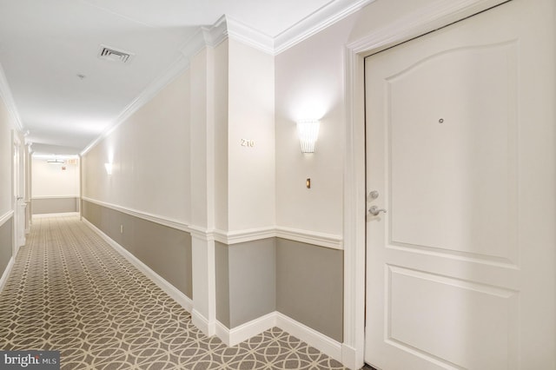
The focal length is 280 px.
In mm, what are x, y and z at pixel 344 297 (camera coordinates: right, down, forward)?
(469, 793, 1995)

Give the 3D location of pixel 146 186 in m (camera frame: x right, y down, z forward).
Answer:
(-1.83, 0.02, 3.93)

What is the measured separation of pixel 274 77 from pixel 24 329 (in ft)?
10.1

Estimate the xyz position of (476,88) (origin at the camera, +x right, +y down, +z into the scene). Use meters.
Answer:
(1.03, -0.50, 1.47)

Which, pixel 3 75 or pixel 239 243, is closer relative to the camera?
pixel 239 243

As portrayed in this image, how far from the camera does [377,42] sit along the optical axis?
5.85ft

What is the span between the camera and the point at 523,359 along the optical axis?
135 centimetres

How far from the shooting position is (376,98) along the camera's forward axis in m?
1.88

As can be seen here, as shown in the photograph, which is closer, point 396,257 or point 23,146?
point 396,257

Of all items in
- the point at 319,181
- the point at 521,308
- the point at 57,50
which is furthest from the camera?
the point at 57,50

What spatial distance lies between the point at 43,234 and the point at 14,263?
10.5ft

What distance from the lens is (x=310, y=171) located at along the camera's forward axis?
2203mm

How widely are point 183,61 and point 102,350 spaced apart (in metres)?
2.62

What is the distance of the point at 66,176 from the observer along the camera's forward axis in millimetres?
12062

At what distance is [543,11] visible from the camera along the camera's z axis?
1.28 m

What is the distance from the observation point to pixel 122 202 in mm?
5031

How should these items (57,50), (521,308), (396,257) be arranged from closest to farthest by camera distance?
(521,308) < (396,257) < (57,50)

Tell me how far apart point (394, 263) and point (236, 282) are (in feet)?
4.01

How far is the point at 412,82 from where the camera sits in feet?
5.60

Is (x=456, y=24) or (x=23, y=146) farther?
(x=23, y=146)

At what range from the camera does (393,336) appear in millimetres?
1822

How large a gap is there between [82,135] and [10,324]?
554 cm

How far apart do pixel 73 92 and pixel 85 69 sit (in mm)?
1001
